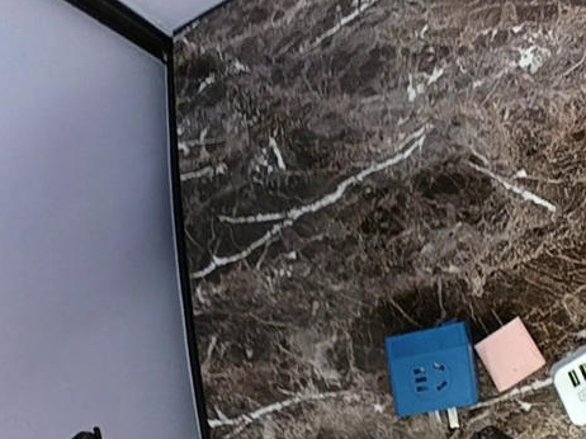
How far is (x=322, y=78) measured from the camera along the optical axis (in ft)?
1.442

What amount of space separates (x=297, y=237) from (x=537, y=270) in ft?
0.720

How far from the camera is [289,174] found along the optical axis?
1.421 feet

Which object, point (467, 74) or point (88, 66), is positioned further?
point (88, 66)

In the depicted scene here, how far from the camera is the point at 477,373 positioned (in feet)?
0.956

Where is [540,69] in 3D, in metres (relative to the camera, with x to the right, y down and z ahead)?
(0.224, -0.136, 0.334)

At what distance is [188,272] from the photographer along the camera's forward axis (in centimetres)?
47.3

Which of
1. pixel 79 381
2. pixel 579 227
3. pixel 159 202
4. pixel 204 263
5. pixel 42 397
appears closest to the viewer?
pixel 579 227

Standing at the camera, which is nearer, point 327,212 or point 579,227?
point 579,227

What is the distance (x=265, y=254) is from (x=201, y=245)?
0.279ft

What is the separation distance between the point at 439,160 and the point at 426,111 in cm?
5.0

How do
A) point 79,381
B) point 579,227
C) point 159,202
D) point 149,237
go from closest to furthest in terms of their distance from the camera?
point 579,227
point 79,381
point 149,237
point 159,202

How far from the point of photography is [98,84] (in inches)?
19.47

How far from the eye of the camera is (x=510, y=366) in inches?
11.02

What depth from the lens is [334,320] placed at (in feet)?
1.250

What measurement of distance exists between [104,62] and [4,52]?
6.16 inches

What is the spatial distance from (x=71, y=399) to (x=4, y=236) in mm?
162

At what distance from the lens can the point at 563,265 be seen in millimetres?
298

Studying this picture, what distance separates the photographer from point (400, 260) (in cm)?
36.4

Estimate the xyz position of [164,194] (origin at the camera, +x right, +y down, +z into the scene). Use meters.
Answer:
(-0.168, -0.033, 0.553)

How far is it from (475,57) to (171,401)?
1.565 feet

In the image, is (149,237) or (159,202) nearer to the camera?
(149,237)

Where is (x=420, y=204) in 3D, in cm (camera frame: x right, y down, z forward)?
(11.0, -1.3, 36.5)
